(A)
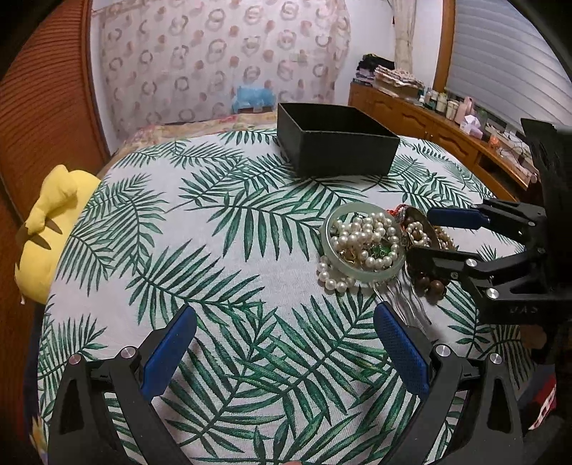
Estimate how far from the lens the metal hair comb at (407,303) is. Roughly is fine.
15 centimeters
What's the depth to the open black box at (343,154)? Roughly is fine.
22 centimeters
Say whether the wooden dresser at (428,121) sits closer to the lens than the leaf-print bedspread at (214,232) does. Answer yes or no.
no
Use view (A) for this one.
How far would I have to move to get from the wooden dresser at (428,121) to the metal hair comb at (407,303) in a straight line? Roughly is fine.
153 centimeters
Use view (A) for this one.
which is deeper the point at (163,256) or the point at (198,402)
the point at (163,256)
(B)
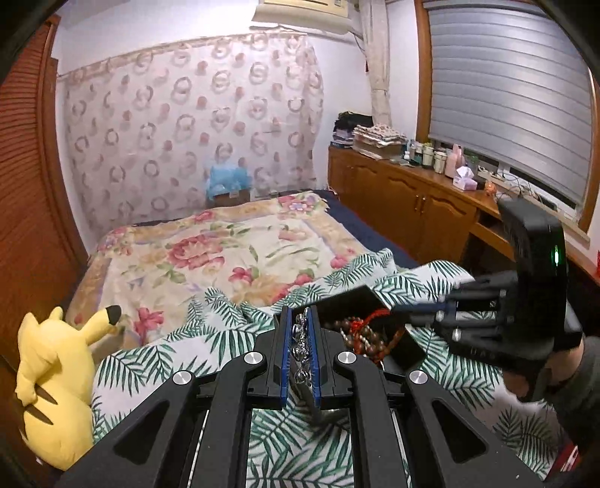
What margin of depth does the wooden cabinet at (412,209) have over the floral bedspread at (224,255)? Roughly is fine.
44 centimeters
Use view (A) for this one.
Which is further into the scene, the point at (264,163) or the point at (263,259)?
the point at (264,163)
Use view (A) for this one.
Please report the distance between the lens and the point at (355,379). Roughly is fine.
11 centimeters
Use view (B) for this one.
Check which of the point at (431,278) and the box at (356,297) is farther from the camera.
the point at (431,278)
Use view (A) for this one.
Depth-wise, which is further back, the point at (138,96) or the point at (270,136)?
the point at (138,96)
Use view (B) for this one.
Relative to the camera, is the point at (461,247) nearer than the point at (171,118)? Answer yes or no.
yes
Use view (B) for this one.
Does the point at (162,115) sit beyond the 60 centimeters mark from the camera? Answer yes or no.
yes
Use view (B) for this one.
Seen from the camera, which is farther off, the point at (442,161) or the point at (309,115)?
the point at (309,115)
